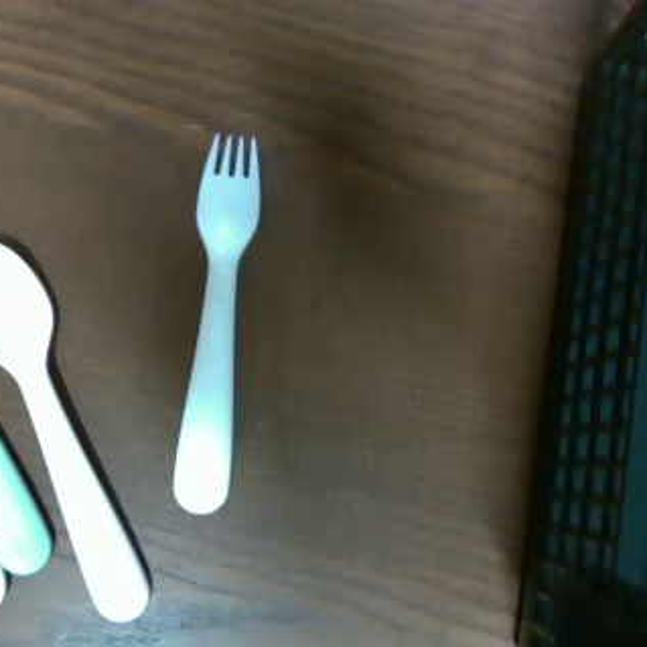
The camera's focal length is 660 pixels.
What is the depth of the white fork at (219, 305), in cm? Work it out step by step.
Real span ≈ 16.0 cm
Edge pixels: (201, 514), (234, 138)
Span in the image = √((234 - 201)² + (514 - 138)²) = 377 px
Depth = focal length · real span / span in the image = 660 · 16.0 / 377 = 28.0 cm
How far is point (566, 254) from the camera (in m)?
0.28
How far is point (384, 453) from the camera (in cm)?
27.1
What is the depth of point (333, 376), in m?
0.27
